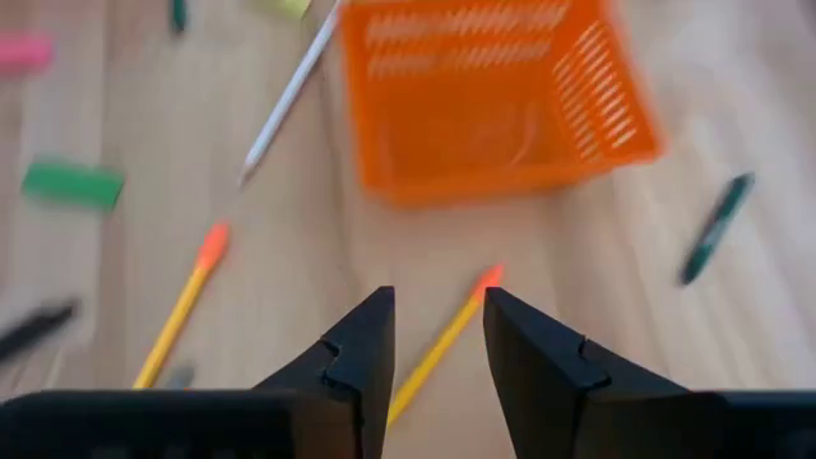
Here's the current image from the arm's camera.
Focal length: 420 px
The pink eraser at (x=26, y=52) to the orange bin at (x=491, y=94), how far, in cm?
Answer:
29.5 cm
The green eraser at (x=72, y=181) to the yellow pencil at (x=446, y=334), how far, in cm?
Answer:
23.0 cm
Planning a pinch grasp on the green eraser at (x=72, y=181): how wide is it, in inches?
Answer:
0.9 in
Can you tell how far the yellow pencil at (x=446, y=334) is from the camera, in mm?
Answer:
223 mm
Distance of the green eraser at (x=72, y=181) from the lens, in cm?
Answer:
23.6 cm
